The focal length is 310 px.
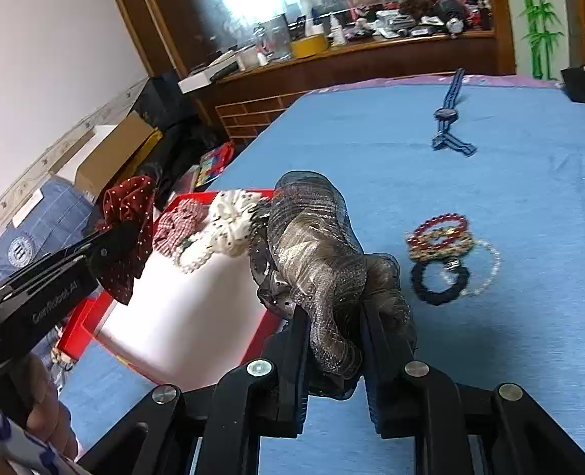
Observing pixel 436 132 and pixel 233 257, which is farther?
pixel 436 132

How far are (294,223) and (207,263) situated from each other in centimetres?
28.6

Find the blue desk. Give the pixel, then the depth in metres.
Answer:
[565,284], 0.189 metres

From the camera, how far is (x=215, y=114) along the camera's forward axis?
127.3cm

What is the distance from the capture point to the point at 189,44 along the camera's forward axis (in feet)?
3.77

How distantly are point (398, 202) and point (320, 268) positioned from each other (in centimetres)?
27.2

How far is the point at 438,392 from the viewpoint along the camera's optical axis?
6.1 cm

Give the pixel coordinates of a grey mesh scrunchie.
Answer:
(322, 253)

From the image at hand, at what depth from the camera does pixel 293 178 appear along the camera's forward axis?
0.415 ft

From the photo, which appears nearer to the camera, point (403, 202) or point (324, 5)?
point (403, 202)

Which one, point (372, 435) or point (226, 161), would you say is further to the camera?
point (226, 161)

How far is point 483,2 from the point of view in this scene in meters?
0.51

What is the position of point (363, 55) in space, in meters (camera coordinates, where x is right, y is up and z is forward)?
(0.184, 0.505, 0.743)

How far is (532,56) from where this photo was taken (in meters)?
0.60

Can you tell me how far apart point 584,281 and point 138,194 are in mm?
372

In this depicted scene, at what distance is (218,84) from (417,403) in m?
1.28

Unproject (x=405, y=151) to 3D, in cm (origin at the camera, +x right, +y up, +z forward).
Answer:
(16.2, 12.5, 41.6)

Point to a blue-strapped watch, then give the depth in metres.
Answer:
(449, 117), 0.431 metres

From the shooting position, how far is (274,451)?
0.20 metres

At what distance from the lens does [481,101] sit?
45.7 cm
